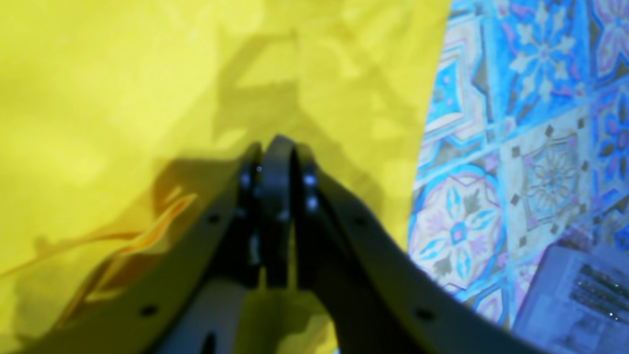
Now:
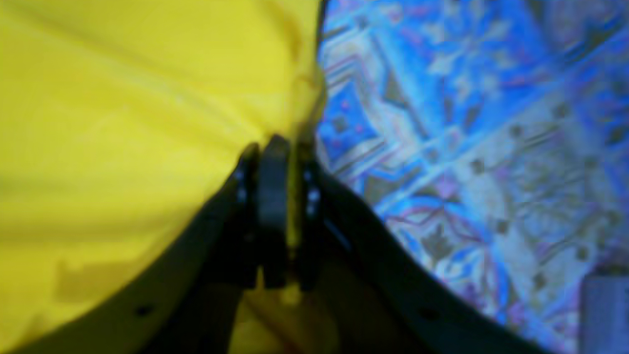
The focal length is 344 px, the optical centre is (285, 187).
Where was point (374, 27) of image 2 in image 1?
[485, 17]
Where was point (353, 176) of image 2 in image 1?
[435, 138]
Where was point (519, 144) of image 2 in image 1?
[548, 141]
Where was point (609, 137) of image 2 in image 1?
[603, 151]
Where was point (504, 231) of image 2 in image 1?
[515, 203]
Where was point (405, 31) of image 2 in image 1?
[505, 26]
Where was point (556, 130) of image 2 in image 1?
[573, 137]
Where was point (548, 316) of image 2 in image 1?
[519, 264]
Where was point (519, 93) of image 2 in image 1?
[561, 101]
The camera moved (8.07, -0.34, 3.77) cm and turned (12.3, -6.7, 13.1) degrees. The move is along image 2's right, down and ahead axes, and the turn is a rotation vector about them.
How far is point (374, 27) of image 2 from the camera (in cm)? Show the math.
In image 1: (485, 17)
Lens distortion: small
With the camera's turn undone = (485, 17) rotated by (-12.3, 6.7, -13.1) degrees = (485, 50)
Shift in x = 485 - 374 = 111 px
Pixels from centre = 485 - 285 = 200 px
Depth = (focal length · move right - pixels from centre · move ahead) / shift = (344 · 8.07 - 200 · 3.77) / 111 = (2776.08 - 754) / 111 = 2022.08 / 111 = 18.2 cm
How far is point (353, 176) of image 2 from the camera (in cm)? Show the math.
In image 1: (435, 138)
Lens distortion: small
With the camera's turn undone = (435, 138) rotated by (-12.3, 6.7, -13.1) degrees = (475, 172)
Shift in x = 475 - 353 = 122 px
Pixels from centre = 475 - 285 = 190 px
Depth = (focal length · move right - pixels from centre · move ahead) / shift = (344 · 8.07 - 190 · 3.77) / 122 = (2776.08 - 716.3) / 122 = 2059.78 / 122 = 16.9 cm
